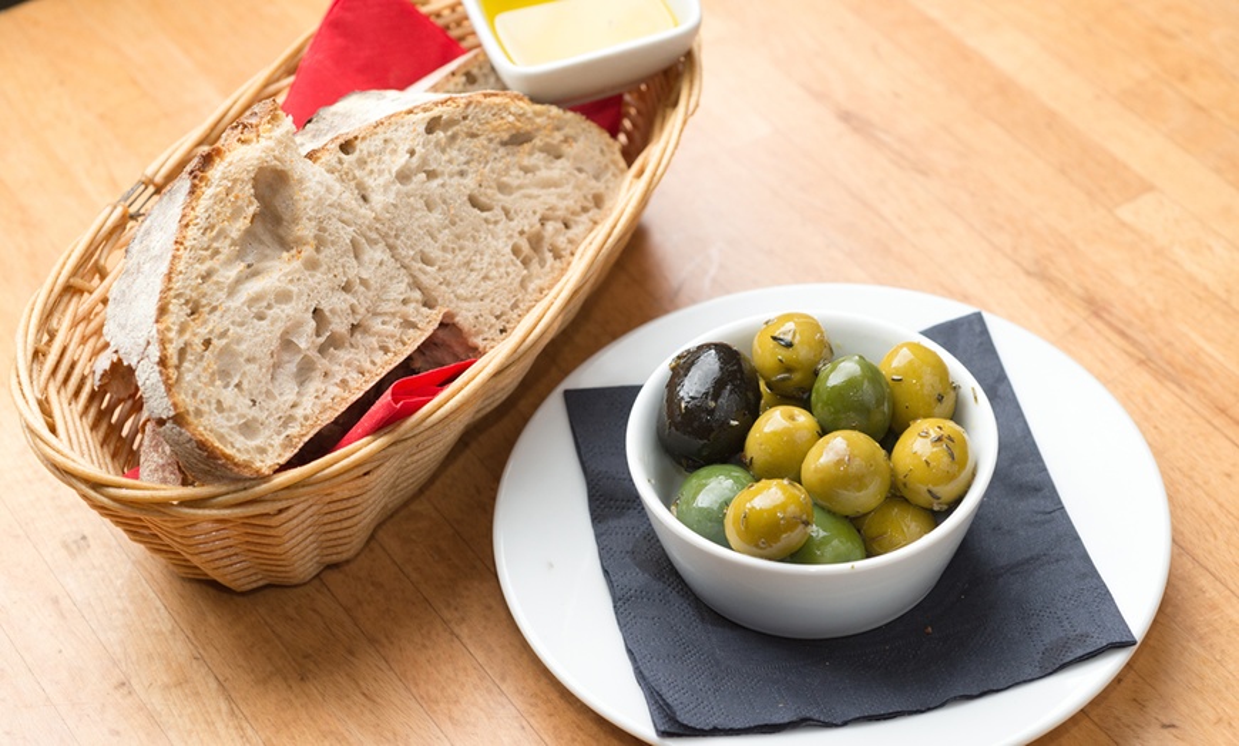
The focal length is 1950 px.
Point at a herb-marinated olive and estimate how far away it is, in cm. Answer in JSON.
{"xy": [708, 405], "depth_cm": 50.2}
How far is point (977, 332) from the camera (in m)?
0.563
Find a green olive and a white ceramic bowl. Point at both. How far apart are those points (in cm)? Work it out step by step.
Green olive: at (933, 463), depth ≈ 47.9 cm
White ceramic bowl: at (809, 582), depth ≈ 47.7 cm
Gap in the image plane ≈ 4.2 cm
Depth gap = 47.9 − 47.7 = 0.2 cm
Straight-line distance = √(gap in the image plane² + depth gap²) = √(4.2² + 0.2²) = 4.2 cm
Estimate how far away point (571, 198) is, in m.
0.577
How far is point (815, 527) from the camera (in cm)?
47.9
